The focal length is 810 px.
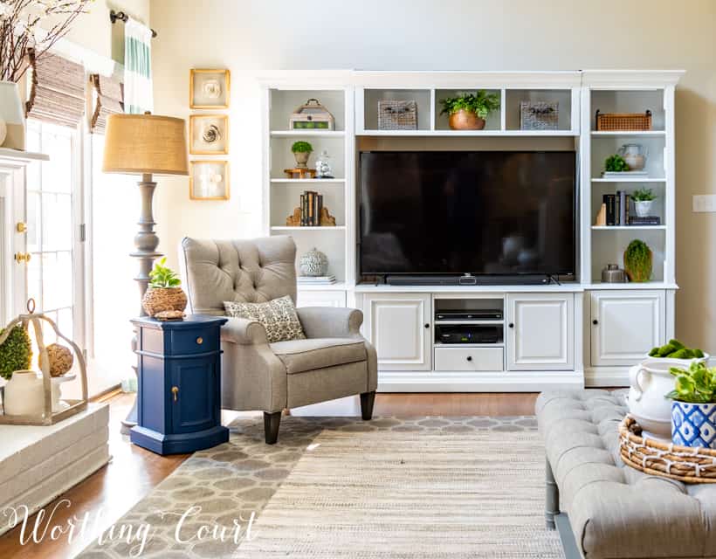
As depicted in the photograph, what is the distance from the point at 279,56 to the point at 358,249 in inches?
60.5

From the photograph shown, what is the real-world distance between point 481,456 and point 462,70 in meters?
3.08

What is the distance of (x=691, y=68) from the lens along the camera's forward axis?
5.68m

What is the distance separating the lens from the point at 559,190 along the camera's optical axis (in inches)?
215

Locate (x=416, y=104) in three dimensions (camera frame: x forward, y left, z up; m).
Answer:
(5.53, -0.40, 1.19)

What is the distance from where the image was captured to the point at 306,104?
561 centimetres

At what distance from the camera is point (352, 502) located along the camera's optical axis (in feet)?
10.1

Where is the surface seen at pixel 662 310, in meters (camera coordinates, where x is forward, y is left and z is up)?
(5.36, -2.01, -0.20)

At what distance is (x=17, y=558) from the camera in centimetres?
254

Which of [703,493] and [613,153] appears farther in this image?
[613,153]

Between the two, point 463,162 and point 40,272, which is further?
point 463,162

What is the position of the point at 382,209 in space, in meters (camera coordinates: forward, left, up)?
(5.51, -0.17, 0.48)

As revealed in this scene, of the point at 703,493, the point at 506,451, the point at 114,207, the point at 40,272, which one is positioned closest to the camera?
the point at 703,493

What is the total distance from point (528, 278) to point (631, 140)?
1227 millimetres

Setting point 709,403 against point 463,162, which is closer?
point 709,403

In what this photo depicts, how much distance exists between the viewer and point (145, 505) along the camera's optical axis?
9.96ft

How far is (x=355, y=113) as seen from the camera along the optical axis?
5.44 m

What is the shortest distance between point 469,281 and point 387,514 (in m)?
2.78

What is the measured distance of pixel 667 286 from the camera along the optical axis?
17.5 ft

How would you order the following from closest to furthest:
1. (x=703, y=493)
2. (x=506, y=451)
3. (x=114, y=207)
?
1. (x=703, y=493)
2. (x=506, y=451)
3. (x=114, y=207)

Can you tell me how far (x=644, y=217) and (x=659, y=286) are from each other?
49cm

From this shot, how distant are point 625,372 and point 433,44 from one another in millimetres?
2630

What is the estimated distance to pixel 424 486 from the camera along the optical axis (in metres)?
3.27
